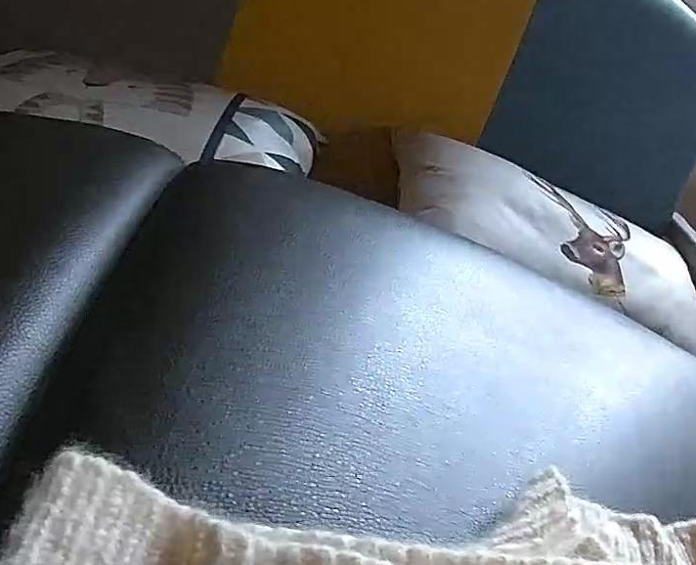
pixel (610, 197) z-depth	90.1 centimeters
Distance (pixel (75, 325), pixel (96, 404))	4.4 centimeters
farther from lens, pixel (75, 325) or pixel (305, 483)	pixel (75, 325)
